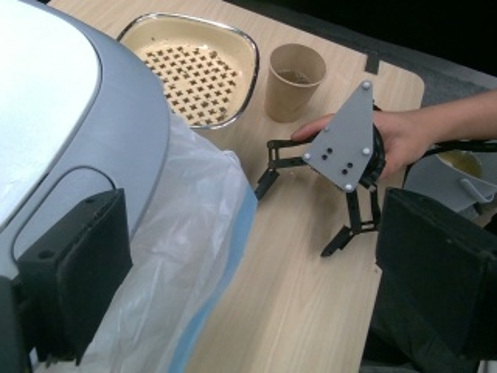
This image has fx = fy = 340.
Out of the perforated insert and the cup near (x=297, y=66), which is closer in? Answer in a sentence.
Between the perforated insert and the cup near (x=297, y=66), the one that comes first in depth is the perforated insert.

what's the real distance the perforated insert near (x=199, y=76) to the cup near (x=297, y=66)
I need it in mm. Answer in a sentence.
The actual distance between the perforated insert near (x=199, y=76) and the cup near (x=297, y=66) is close to 159 mm.

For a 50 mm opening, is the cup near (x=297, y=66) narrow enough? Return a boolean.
false

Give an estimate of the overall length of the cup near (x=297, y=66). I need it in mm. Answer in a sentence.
The maximum extent of the cup near (x=297, y=66) is roughly 93 mm.

